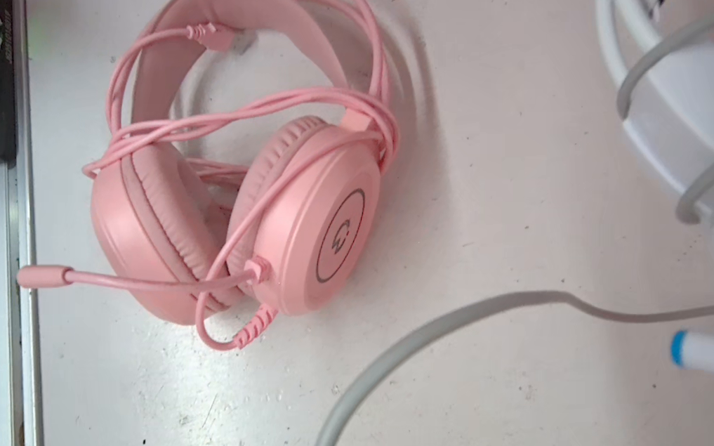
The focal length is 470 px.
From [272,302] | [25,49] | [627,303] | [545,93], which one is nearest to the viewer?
[272,302]

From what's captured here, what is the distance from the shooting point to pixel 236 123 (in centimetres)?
33.6

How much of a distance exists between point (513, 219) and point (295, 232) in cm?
15.6

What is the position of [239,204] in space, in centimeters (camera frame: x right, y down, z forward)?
(-5.8, -0.8, 22.5)

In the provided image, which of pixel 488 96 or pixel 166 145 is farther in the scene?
pixel 488 96

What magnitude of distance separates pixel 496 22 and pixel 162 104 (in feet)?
0.766

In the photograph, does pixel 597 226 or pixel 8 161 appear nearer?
pixel 597 226

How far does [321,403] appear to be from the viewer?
291 millimetres

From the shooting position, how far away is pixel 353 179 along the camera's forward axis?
9.38 inches

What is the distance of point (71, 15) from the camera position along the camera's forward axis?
37.0 centimetres

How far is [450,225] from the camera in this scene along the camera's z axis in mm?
308

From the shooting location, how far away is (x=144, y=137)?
239 mm

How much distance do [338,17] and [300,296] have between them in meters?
0.208

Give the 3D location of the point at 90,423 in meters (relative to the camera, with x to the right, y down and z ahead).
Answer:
(-0.180, 0.126, 0.300)

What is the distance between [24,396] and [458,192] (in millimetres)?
323

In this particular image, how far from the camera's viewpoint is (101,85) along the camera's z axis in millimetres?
353

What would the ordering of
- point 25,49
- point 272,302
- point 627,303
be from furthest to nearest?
point 25,49 > point 627,303 > point 272,302

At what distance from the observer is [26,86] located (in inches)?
14.24

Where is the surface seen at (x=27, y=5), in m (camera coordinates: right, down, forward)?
(-0.276, -0.170, 0.376)

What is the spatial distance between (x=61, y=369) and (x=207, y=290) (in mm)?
192

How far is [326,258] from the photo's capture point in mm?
248

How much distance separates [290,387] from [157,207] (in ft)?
0.453

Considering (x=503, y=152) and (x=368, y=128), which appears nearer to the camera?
(x=368, y=128)
